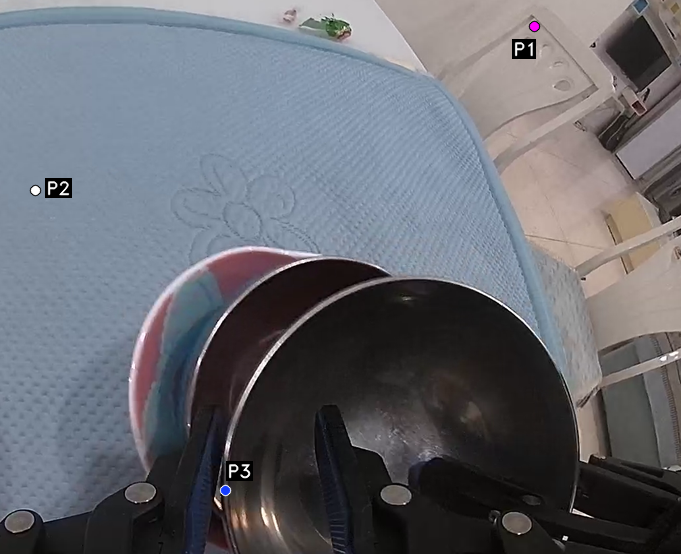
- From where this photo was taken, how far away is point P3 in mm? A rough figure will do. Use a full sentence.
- The z-distance from the camera to point P3 is 91 mm.
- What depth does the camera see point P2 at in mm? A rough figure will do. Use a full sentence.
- Relative to the camera, point P2 sits at a depth of 189 mm.
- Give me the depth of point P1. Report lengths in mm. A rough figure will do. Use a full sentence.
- Seen from the camera, point P1 lies at a depth of 914 mm.
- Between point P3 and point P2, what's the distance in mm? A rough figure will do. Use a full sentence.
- The 3D distance between point P3 and point P2 comes to 213 mm.
